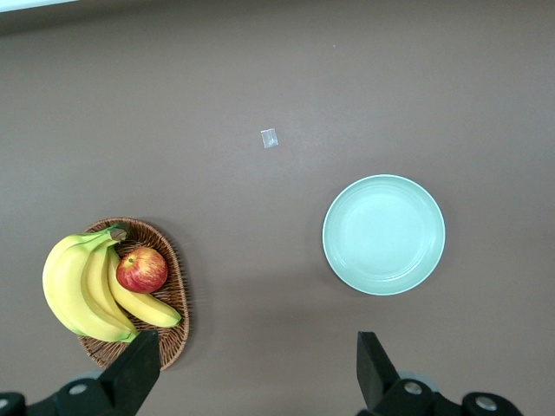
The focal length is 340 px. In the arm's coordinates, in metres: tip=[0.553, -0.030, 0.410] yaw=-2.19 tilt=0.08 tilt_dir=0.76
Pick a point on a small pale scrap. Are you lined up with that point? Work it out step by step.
Small pale scrap: pixel (269, 137)
Spot straight below the gripper: (293, 230)
Offset right in the picture ≈ -0.038 m
Offset up in the picture ≈ 0.158 m
Picture right, in the arm's axes = (cos(yaw), sin(yaw)) = (cos(-2.19), sin(-2.19)) = (-0.580, -0.814)
Picture up, in the arm's axes = (-sin(yaw), cos(yaw)) = (0.814, -0.580)
Move = offset right × picture right + offset up × picture up = -0.038 × (-0.580, -0.814) + 0.158 × (0.814, -0.580) = (0.151, -0.061) m
Goal = tip + move = (0.553, -0.030) + (0.151, -0.061) = (0.704, -0.091) m
Distance to move = √(0.151² + (-0.061)²) = 0.163 m
Lined up (within 0.02 m)? 0.163 ≥ 0.02, so no
